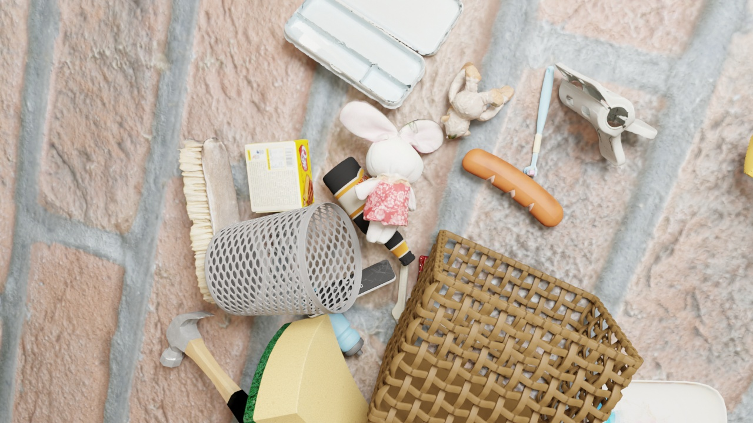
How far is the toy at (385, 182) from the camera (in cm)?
75.6
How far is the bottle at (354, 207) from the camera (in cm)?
81.4
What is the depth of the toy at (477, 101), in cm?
75.9
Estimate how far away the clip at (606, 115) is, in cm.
69.9
